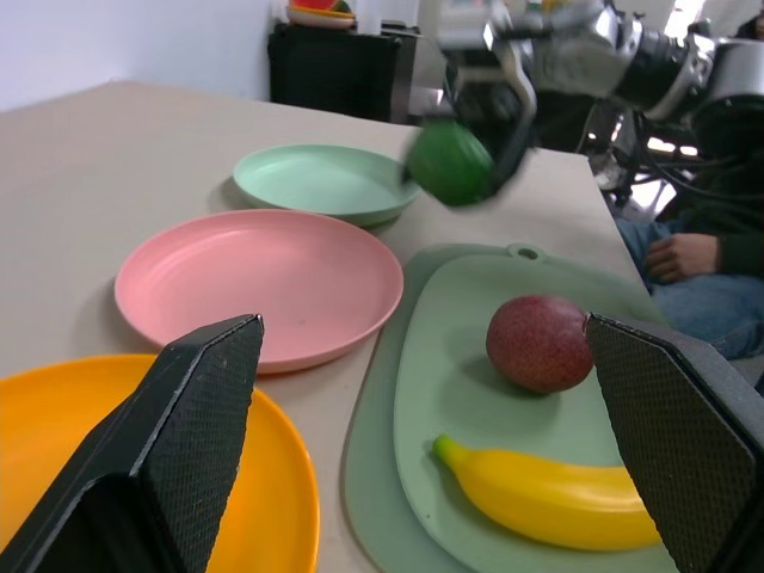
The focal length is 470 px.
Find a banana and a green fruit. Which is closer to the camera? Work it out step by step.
Banana: at (585, 507), depth ≈ 19.2 cm
Green fruit: at (449, 161), depth ≈ 31.1 cm
Depths: 19.2 < 31.1
Closer: banana
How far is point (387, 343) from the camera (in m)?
0.306
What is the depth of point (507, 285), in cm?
37.7
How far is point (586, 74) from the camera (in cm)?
36.3
